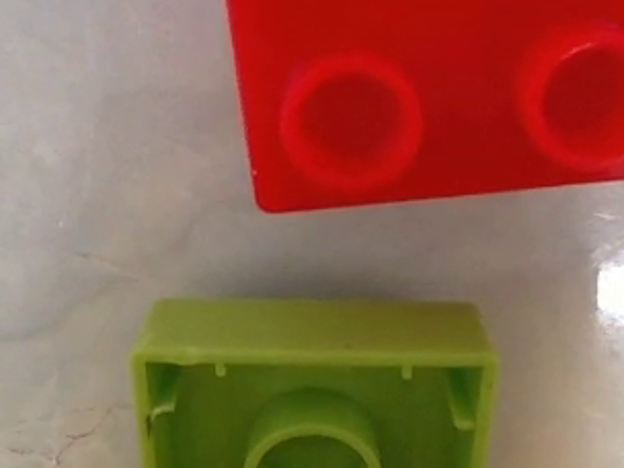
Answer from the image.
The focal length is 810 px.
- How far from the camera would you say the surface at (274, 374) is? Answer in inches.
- About 2.9 inches.
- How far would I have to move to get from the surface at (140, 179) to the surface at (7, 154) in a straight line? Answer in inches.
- Straight line: 0.5 inches.
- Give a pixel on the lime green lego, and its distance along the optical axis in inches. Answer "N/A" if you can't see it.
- (313, 436), 3.0 inches
